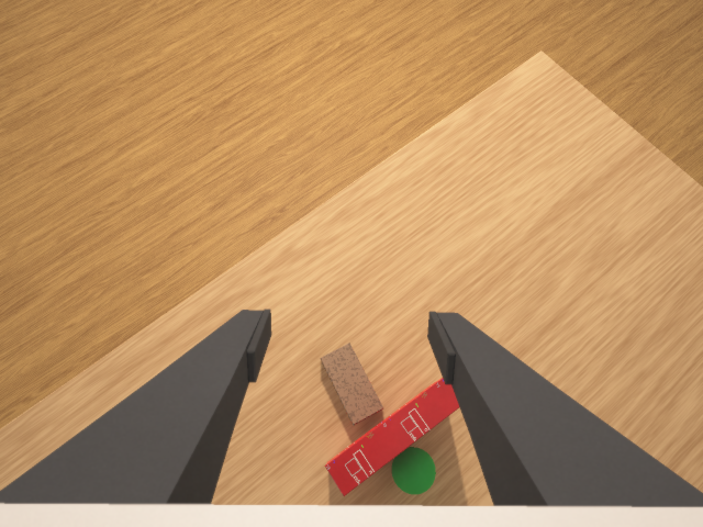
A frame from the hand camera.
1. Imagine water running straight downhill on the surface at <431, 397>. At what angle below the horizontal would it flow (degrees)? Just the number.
0
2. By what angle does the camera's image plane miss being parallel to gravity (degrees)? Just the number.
70
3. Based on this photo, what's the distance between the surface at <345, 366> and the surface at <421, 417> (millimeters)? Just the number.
135
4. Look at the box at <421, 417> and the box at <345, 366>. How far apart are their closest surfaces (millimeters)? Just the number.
11
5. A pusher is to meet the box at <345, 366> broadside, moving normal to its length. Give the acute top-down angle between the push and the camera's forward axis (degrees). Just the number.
63
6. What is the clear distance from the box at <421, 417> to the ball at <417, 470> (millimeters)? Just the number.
5
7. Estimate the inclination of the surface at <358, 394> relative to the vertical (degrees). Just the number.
90
